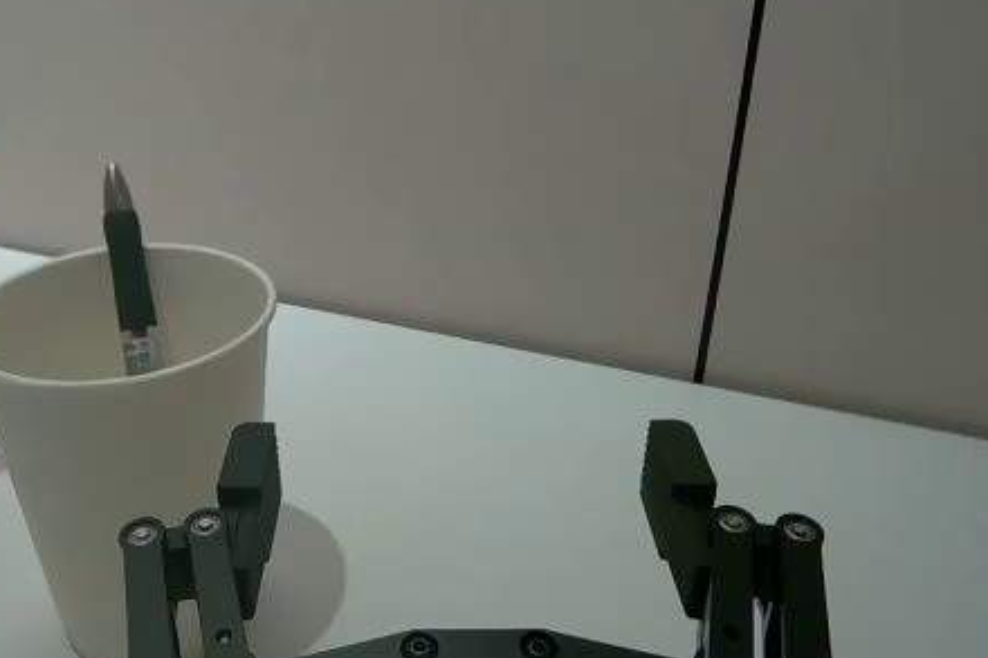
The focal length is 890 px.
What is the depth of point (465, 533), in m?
0.336
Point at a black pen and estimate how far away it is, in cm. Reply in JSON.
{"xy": [120, 221], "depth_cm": 28.2}
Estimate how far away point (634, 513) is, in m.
0.347
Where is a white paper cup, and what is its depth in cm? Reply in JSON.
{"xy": [104, 450], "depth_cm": 22.4}
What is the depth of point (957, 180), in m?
0.363
